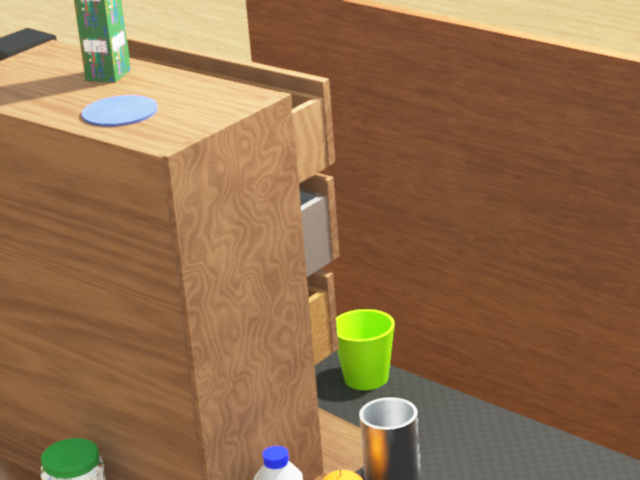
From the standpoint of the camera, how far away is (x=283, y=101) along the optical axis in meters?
1.880

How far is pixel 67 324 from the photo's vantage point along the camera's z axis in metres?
1.985

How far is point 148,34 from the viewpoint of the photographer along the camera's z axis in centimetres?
595.1

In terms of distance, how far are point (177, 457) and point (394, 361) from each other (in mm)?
778

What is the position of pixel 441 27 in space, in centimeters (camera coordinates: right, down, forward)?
(17.3, -30.3, 232.4)

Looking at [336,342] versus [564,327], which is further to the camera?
[564,327]

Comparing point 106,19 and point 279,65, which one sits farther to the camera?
point 279,65

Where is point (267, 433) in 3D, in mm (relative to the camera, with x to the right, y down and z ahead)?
(-64, 237, 2004)

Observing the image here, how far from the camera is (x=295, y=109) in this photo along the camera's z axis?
1945mm

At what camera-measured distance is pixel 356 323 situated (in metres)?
2.325

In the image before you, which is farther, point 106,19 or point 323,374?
point 323,374

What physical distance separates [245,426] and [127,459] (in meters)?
0.164

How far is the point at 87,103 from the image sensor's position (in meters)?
1.911

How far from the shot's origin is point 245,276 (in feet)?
6.232

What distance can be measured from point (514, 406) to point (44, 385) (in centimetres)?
79.0

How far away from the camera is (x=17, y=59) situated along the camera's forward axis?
81.48 inches

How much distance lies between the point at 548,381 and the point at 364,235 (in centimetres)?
38.1
